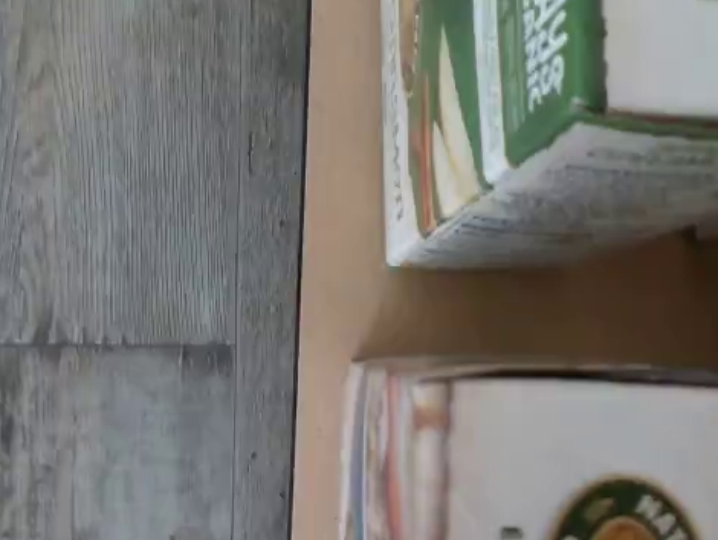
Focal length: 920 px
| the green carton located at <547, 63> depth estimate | 5.2 in. |
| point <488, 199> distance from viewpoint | 7.2 in. |
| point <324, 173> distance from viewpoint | 12.9 in. |
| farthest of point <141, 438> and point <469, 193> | Point <141, 438>. |
